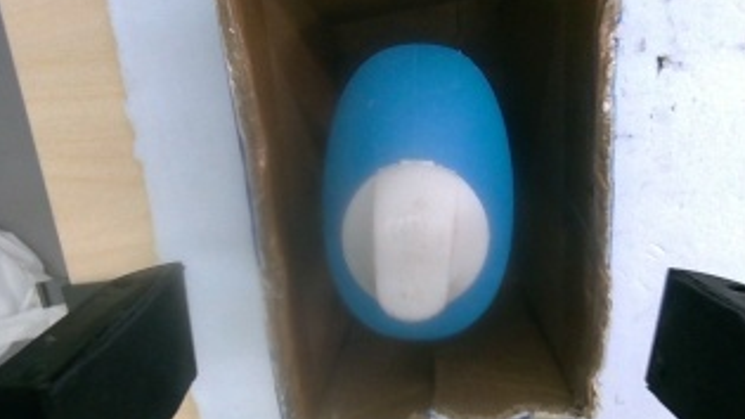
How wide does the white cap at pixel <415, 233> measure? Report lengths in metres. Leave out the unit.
0.032
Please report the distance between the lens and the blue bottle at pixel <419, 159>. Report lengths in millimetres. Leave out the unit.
120
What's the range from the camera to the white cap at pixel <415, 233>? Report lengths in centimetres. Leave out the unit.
10.5
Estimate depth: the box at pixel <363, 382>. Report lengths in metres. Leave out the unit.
0.184
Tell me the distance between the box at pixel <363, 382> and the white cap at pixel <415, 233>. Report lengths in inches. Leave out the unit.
3.6
